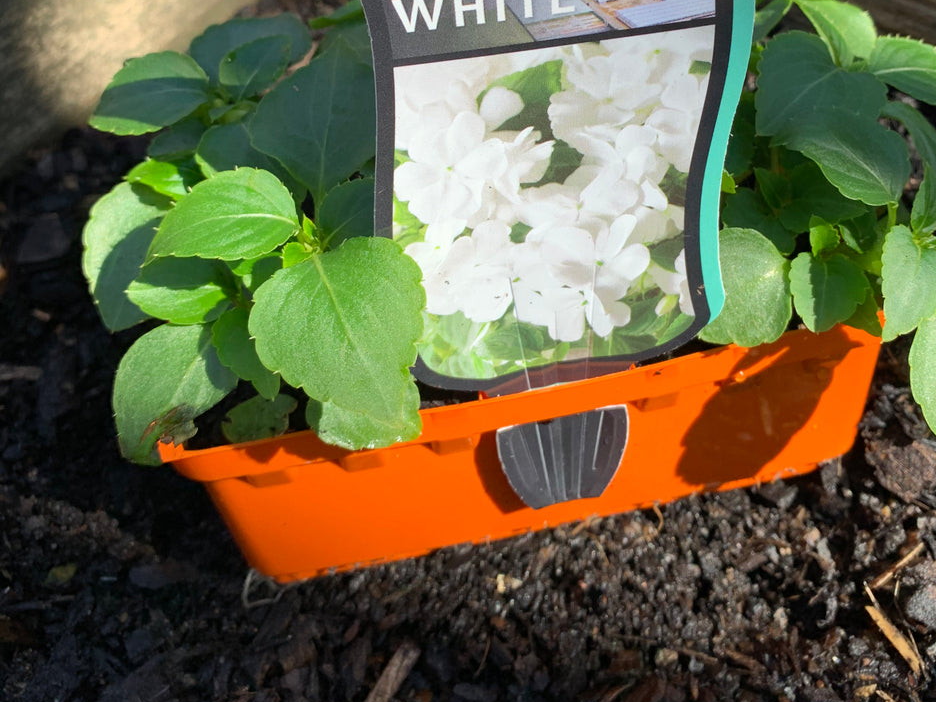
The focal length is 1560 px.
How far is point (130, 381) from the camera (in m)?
0.299
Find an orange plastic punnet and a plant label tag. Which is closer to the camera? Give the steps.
Orange plastic punnet: at (466, 474), depth ≈ 32.2 cm
Plant label tag: at (549, 84), depth ≈ 27.1 cm
Comparison: 27.1 < 32.2
Closer to the camera: plant label tag
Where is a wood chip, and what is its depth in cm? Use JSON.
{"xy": [895, 635], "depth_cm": 32.8}
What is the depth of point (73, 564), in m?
0.345
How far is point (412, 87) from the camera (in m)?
0.266
